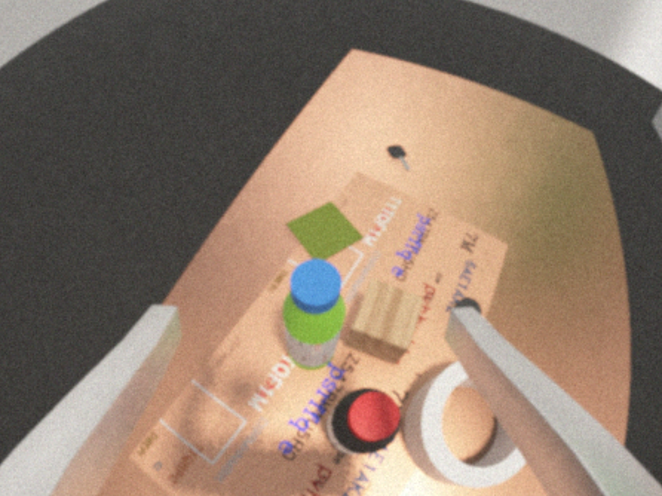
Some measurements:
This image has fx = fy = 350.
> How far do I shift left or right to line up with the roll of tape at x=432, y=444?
For the fingers to line up with the roll of tape at x=432, y=444, the hand should shift 9.3 cm right.
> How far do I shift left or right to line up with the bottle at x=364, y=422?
For the fingers to line up with the bottle at x=364, y=422, the hand should shift 3.4 cm right.
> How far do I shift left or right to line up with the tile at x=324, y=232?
For the fingers to line up with the tile at x=324, y=232, the hand should shift 2.6 cm right.
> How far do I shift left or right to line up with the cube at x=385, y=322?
For the fingers to line up with the cube at x=385, y=322, the hand should shift 6.5 cm right.
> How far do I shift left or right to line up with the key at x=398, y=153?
For the fingers to line up with the key at x=398, y=153, the hand should shift 13.3 cm right.
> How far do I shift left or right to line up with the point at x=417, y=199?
For the fingers to line up with the point at x=417, y=199, the hand should shift 14.2 cm right.
